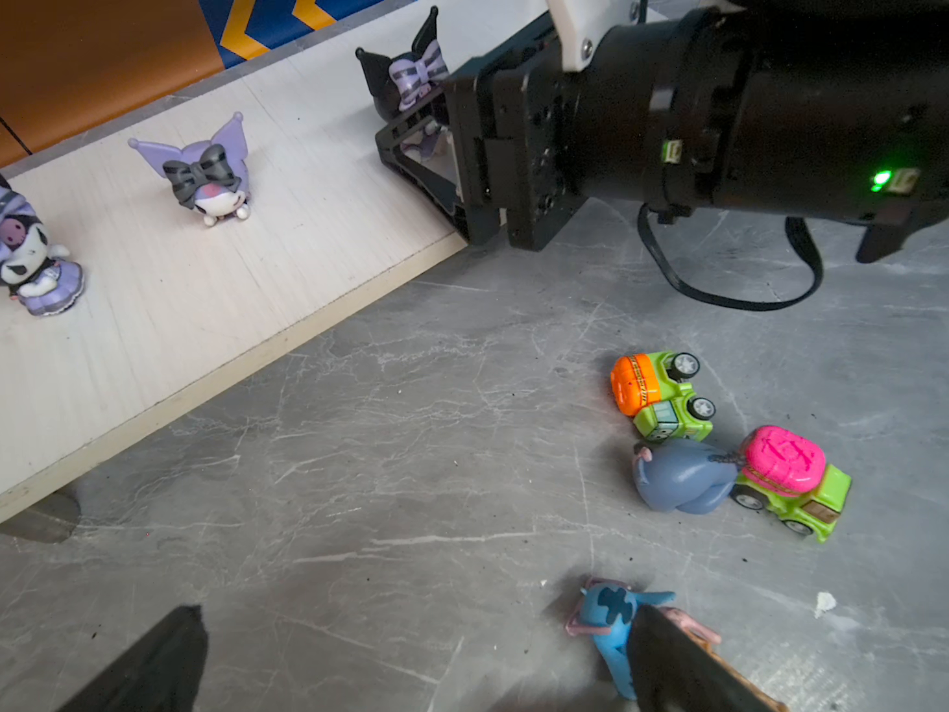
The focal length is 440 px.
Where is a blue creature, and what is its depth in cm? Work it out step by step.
Location: (684, 472)
Opposite edges: (632, 471), (735, 480)
Apparent span = √((735 − 632)² + (480 − 471)²) = 103 px
Actual span ≈ 4.7 cm
Distance = focal length × actual span / apparent span = 440 × 4.7 / 103 = 20.1 cm
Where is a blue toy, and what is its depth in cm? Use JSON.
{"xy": [610, 604], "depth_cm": 18.5}
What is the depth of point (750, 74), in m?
0.129
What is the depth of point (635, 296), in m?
0.283
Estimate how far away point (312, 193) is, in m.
0.248
